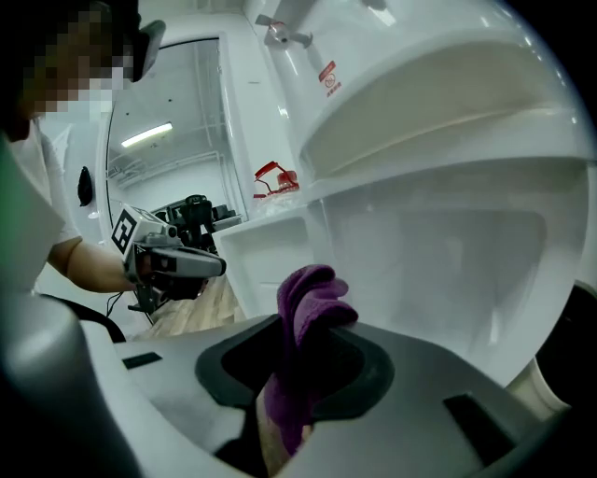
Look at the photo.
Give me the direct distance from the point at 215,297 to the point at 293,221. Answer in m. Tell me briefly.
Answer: Just about 0.907 m.
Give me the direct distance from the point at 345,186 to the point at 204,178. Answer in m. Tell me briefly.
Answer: Just about 4.824 m.
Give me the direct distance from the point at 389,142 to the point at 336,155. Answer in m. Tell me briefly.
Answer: Just about 0.047 m.
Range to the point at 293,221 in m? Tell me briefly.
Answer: About 0.265 m from the camera.
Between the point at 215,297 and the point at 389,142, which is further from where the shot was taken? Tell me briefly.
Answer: The point at 215,297.
